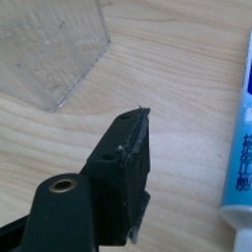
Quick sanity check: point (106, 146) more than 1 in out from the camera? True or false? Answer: True
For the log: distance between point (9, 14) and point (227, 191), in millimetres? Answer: 145 mm
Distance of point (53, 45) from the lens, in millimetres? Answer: 205 mm
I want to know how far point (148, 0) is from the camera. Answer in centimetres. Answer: 28 cm
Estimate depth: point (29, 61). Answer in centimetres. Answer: 20 cm
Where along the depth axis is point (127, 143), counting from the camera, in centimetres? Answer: 8 cm
